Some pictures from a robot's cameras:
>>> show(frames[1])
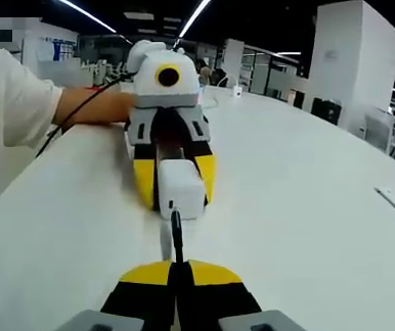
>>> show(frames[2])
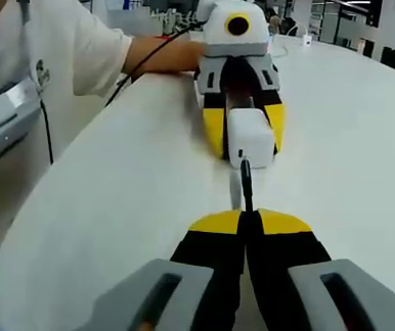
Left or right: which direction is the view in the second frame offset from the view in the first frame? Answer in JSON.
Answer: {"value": "left"}
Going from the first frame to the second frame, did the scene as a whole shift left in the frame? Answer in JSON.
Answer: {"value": "no"}
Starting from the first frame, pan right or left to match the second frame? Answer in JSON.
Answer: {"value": "left"}
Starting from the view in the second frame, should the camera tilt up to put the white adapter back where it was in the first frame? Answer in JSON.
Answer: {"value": "yes"}
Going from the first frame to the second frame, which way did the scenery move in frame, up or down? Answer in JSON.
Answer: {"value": "up"}
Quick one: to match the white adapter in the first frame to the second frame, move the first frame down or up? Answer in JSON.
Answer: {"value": "up"}
